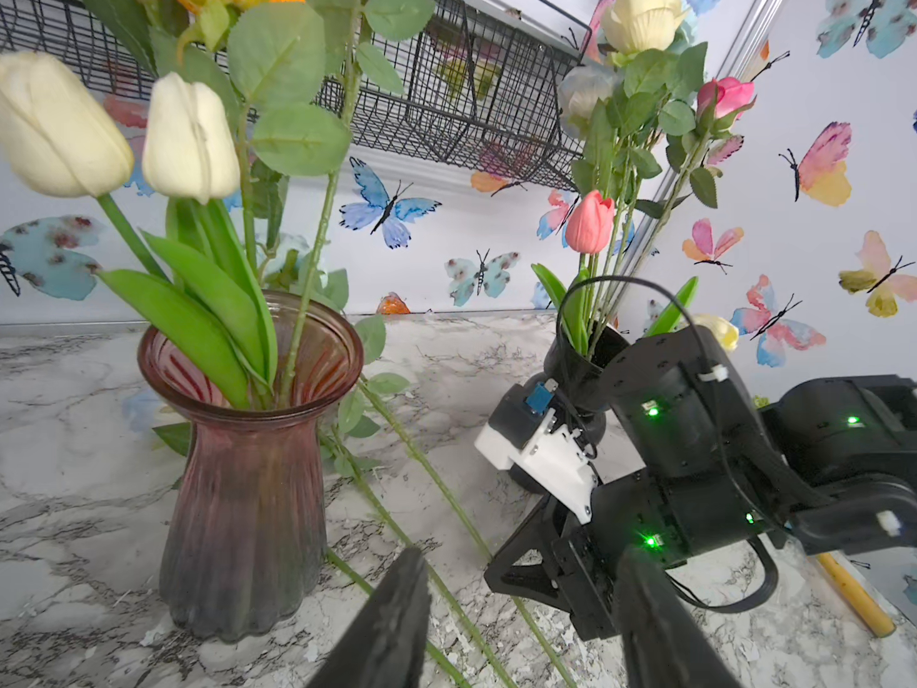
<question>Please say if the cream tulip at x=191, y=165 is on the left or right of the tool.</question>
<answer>Looks like left.</answer>
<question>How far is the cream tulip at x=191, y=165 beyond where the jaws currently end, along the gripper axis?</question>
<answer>It's 4.4 in.</answer>
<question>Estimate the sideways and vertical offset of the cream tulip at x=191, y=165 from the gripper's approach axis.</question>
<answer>You'd move 5.0 in to the left and 2.6 in up.</answer>
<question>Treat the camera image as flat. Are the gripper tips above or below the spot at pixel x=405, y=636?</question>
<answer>The gripper tips appear above the spot at pixel x=405, y=636 in the camera image.</answer>
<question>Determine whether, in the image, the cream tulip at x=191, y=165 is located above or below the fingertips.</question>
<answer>In the image, the cream tulip at x=191, y=165 is above the fingertips.</answer>
